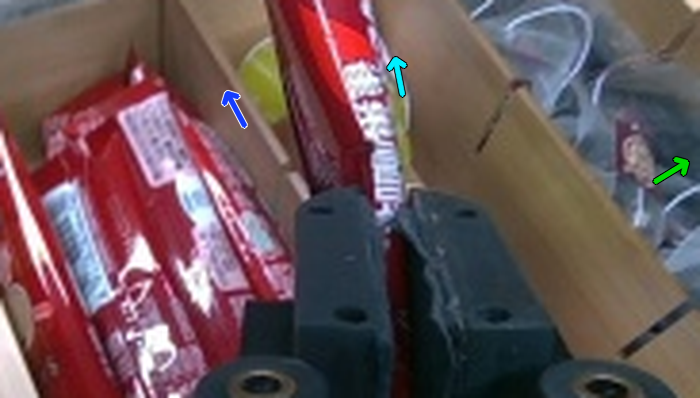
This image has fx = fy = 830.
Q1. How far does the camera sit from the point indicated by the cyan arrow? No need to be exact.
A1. Roughly 0.26 m.

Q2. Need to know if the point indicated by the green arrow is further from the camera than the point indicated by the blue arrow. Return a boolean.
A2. True

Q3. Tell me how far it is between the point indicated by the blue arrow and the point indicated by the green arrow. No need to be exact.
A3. Roughly 0.13 m.

